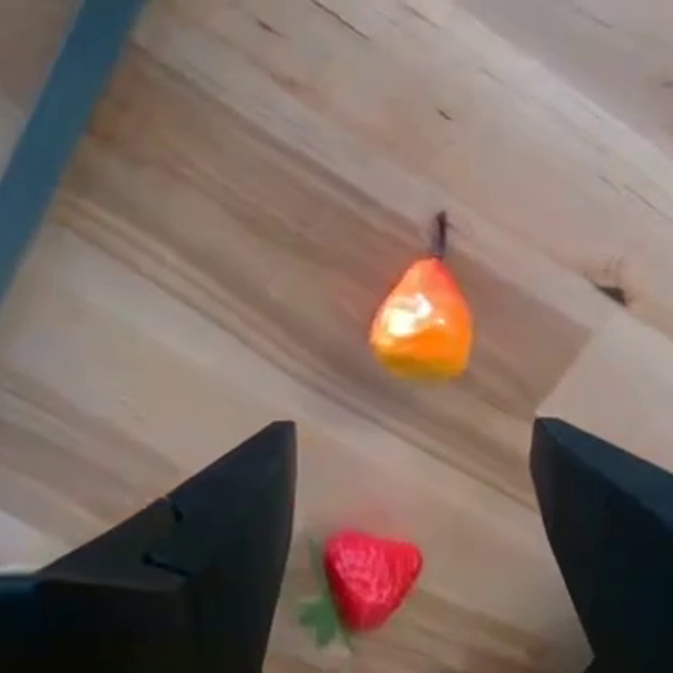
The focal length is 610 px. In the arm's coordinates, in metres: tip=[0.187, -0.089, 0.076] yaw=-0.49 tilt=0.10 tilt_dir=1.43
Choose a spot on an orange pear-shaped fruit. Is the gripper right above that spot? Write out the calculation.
Orange pear-shaped fruit: pixel (423, 322)
Where the gripper would land: (414, 341)
Offset right in the picture ≈ 0.003 m
Offset up in the picture ≈ 0.005 m
Picture right, in the arm's axes = (cos(yaw), sin(yaw)) = (cos(-0.49), sin(-0.49)) = (0.882, -0.471)
Picture up, in the arm's axes = (-sin(yaw), cos(yaw)) = (0.471, 0.882)
Move = offset right · picture right + offset up · picture up = 0.003 · (0.882, -0.471) + 0.005 · (0.471, 0.882) = (0.005, 0.003) m
Target = tip + move = (0.187, -0.089) + (0.005, 0.003) = (0.192, -0.086) m
Distance to move = √(0.005² + 0.003²) = 0.006 m
Lined up (within 0.02 m)? 0.006 < 0.02, so yes
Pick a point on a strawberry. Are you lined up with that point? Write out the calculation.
Strawberry: pixel (371, 574)
Where the gripper would land: (414, 341)
Offset right in the picture ≈ -0.013 m
Offset up in the picture ≈ -0.083 m
Picture right, in the arm's axes = (cos(yaw), sin(yaw)) = (cos(-0.49), sin(-0.49)) = (0.882, -0.471)
Picture up, in the arm's axes = (-sin(yaw), cos(yaw)) = (0.471, 0.882)
Move = offset right · picture right + offset up · picture up = -0.013 · (0.882, -0.471) + (-0.083) · (0.471, 0.882) = (-0.051, -0.067) m
Target = tip + move = (0.187, -0.089) + (-0.051, -0.067) = (0.136, -0.156) m
Distance to move = √((-0.051)² + (-0.067)²) = 0.084 m
Lined up (within 0.02 m)? 0.084 ≥ 0.02, so no
